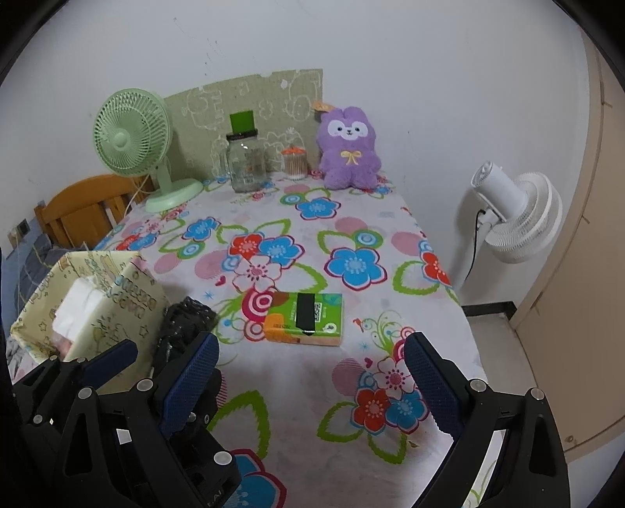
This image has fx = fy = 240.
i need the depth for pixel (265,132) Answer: 56.1 centimeters.
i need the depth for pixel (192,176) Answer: 63.7 centimeters.
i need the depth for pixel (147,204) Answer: 51.8 centimeters.
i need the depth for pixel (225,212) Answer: 45.6 centimeters.
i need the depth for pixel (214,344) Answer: 10.8 centimeters.
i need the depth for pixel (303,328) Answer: 21.3 centimeters.
